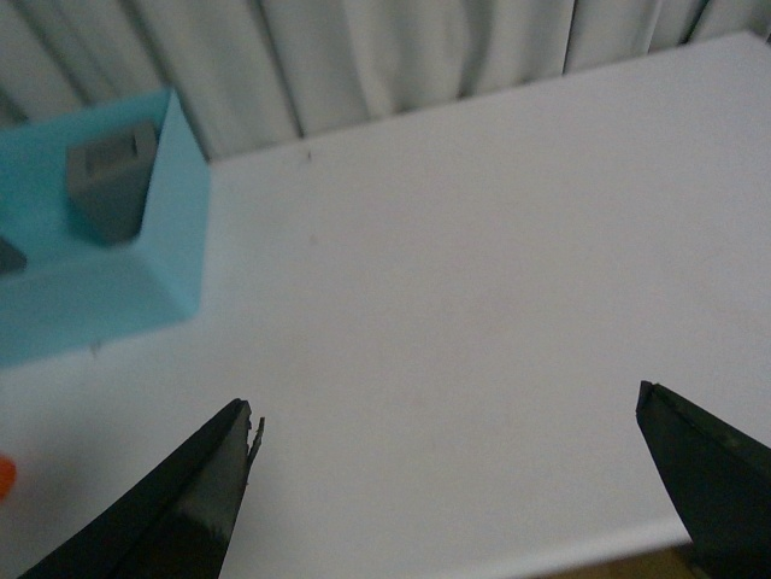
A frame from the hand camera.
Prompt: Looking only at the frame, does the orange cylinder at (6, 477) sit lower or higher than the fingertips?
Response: Lower

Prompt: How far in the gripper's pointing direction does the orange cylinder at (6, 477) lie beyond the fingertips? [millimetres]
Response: 166 mm

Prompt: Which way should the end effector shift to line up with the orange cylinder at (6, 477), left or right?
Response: Left

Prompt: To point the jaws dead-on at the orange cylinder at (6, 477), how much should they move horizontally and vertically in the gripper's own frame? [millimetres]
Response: Left 296 mm / down 230 mm

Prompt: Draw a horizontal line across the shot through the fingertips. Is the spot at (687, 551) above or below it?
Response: Below

